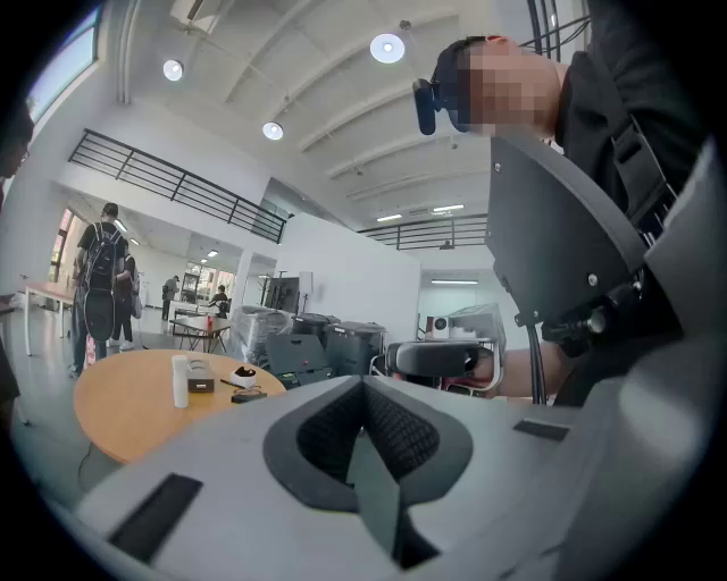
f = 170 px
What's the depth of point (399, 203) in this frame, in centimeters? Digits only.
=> 881.9
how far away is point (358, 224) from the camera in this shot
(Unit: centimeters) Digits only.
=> 992.4
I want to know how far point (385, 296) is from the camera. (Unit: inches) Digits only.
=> 132.3
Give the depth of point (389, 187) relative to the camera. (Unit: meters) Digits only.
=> 7.546
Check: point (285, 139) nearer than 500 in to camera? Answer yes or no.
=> yes
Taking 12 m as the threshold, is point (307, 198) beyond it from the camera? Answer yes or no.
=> no
